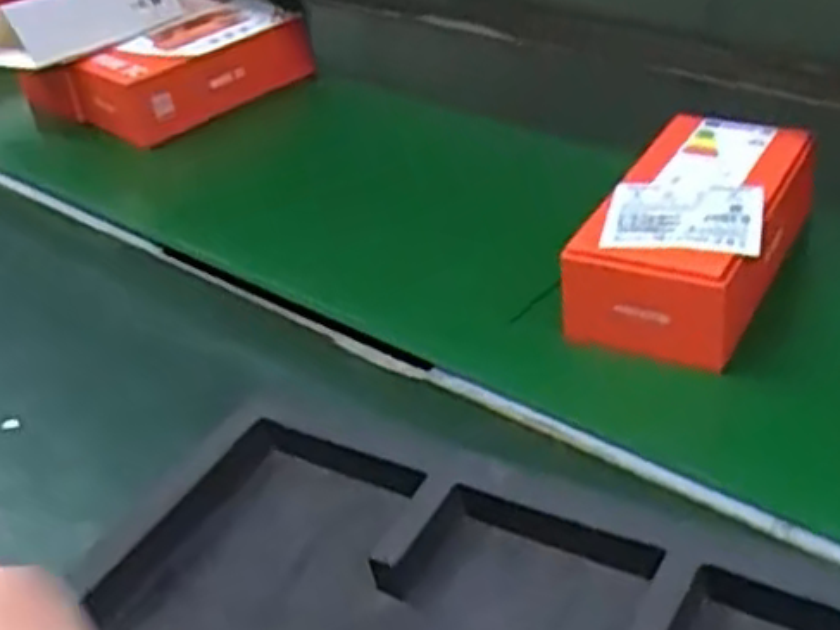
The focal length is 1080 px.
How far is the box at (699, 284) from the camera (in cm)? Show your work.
Opposite edges: (687, 113), (687, 365)
Actual size ≈ 14.6 cm
Size in pixels = 365 − 113 = 252 px
Distance = focal length × actual size / size in pixels = 1080 × 14.6 / 252 = 62.6 cm
